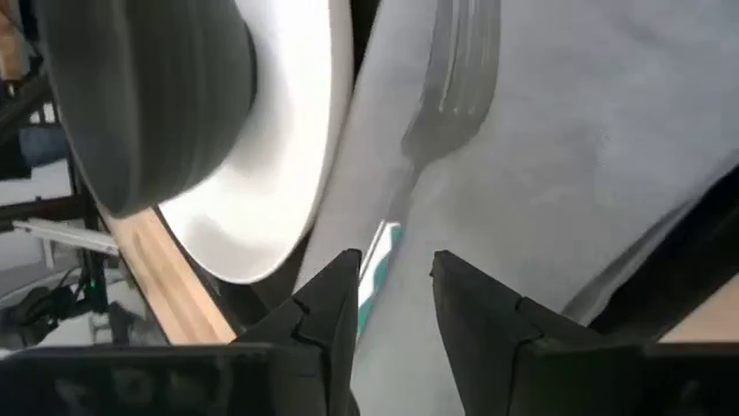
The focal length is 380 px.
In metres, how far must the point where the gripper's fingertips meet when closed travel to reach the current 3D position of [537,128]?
0.057

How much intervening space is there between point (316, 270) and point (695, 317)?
0.148 m

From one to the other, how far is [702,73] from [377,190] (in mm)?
106

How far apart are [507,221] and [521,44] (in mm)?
54

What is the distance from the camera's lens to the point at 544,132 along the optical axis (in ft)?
0.357

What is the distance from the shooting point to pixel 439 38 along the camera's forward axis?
12.6 centimetres

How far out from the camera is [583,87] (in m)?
0.099

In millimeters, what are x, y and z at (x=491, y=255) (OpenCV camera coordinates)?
(42, 17, 129)

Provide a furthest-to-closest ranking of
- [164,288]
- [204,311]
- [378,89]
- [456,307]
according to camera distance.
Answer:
[164,288] > [204,311] > [378,89] > [456,307]

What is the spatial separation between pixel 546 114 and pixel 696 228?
0.045 meters

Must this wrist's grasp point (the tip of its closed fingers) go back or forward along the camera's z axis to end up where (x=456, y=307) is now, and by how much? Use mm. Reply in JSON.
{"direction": "back", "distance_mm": 23}

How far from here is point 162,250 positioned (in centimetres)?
43.2

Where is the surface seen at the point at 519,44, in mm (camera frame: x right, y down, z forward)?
(44, -48, 110)

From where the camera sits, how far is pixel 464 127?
0.128m

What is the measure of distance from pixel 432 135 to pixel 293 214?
0.099 meters

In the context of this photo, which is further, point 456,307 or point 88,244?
point 88,244

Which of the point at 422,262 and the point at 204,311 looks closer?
the point at 422,262

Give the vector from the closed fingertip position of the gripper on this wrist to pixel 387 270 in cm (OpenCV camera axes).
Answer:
(-0.2, 0.9, 5.5)

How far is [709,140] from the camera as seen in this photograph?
0.080m

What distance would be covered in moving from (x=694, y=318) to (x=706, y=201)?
0.100ft

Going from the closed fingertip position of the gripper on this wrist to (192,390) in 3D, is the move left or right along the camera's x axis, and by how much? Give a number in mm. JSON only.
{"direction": "left", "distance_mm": 27}

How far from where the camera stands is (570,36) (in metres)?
0.099

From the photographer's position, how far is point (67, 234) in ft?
1.924

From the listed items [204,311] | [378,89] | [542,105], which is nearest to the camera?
[542,105]

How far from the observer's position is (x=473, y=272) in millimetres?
90

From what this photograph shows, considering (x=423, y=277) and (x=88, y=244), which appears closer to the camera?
(x=423, y=277)

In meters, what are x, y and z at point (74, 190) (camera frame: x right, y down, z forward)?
(-0.496, -0.028, 0.630)
